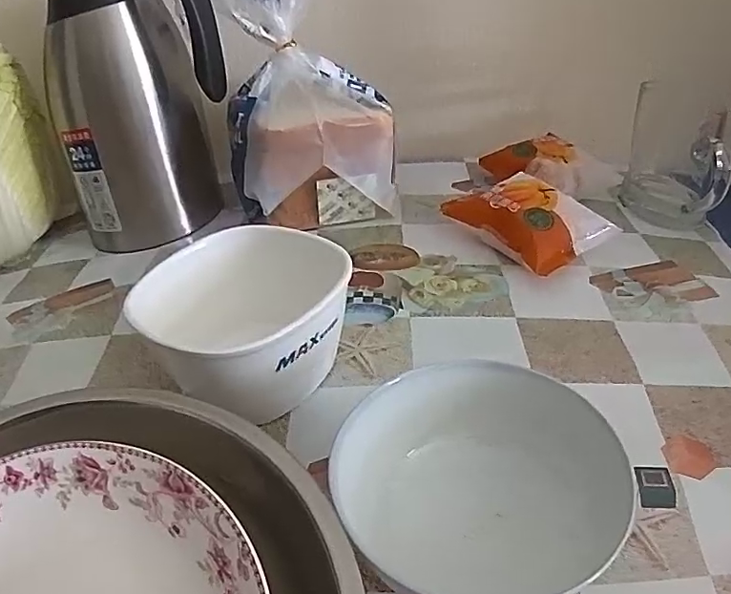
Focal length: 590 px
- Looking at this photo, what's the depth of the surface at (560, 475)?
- 22.5 cm
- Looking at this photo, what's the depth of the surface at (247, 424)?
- 21.6 cm
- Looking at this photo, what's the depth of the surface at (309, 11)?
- 51.1 cm
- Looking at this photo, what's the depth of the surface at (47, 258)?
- 49.5 cm
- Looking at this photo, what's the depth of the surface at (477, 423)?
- 24.4 cm
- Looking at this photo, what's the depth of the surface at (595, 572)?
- 16.2 cm
